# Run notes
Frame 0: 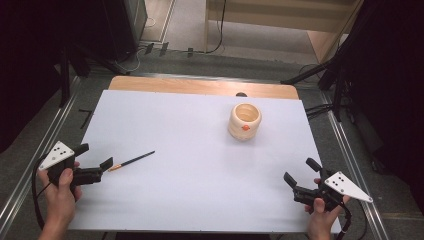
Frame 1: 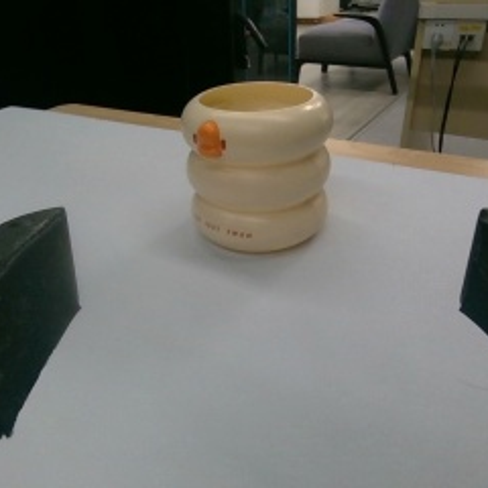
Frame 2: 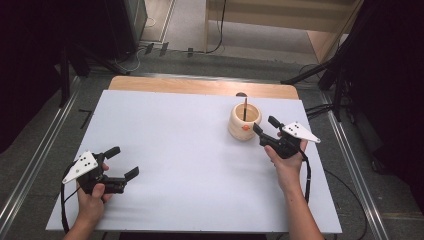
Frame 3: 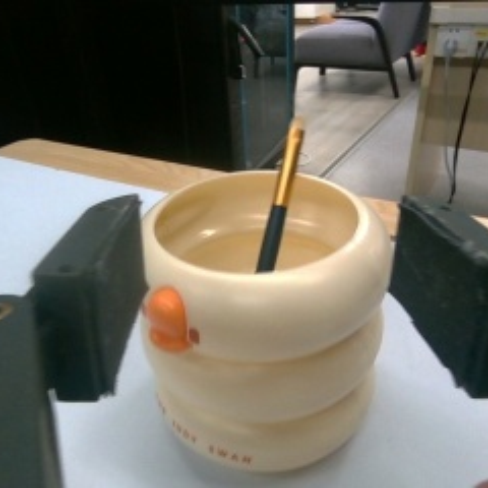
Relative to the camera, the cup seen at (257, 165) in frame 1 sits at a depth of 274 mm.
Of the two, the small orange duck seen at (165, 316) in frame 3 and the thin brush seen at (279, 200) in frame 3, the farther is the thin brush.
